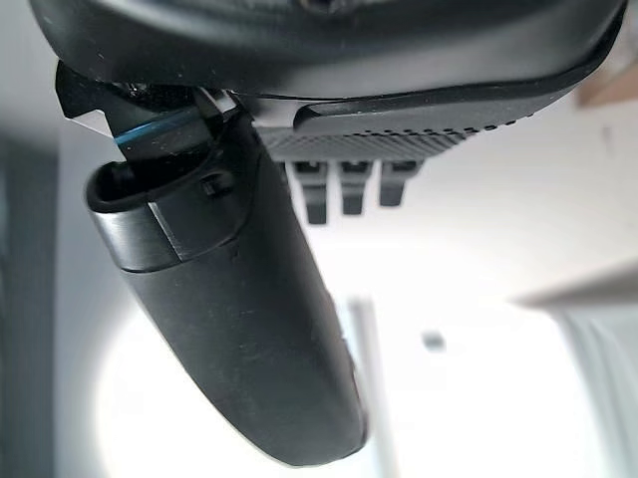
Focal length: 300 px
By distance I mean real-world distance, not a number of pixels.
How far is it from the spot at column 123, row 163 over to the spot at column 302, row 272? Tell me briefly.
5.5 centimeters
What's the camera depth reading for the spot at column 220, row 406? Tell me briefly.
It's 10.1 centimeters away.
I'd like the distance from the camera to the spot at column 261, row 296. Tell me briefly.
That's 8.3 centimeters.
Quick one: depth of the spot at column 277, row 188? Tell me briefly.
Approximately 8.0 centimeters.
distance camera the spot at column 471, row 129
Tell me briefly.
It's 8.5 centimeters away.
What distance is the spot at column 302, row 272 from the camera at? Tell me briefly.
Depth: 9.1 centimeters.
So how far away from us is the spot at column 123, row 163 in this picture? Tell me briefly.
Approximately 7.7 centimeters.
